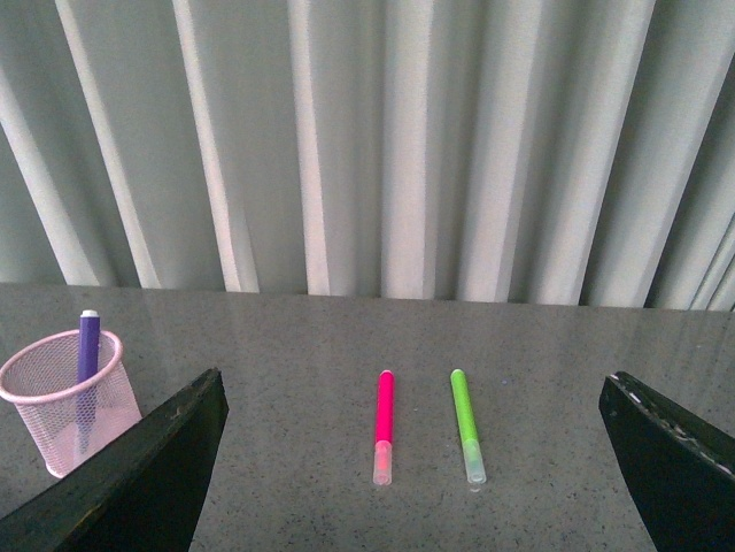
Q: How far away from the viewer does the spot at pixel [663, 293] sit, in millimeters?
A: I'd estimate 637 mm.
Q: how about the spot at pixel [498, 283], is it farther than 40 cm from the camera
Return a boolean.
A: true
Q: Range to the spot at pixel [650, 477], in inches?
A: About 3.3 in from the camera.
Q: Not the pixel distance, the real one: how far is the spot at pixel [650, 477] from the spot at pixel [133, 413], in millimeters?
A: ~427 mm
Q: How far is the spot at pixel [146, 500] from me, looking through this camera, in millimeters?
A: I'd say 72 mm.
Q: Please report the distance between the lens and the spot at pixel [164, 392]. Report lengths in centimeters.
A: The spot at pixel [164, 392] sits about 48.8 cm away.
